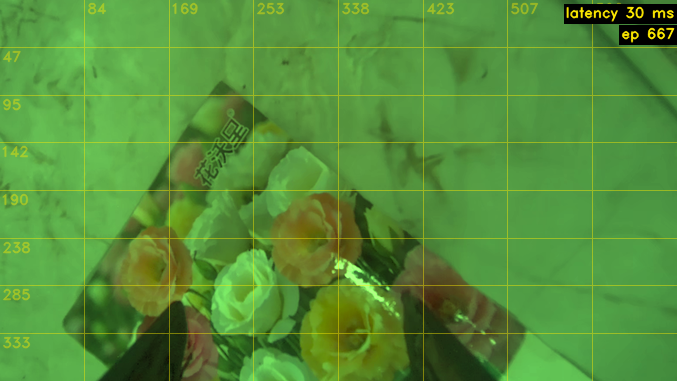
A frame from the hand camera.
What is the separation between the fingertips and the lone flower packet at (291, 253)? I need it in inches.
0.7 inches from the fingertips.

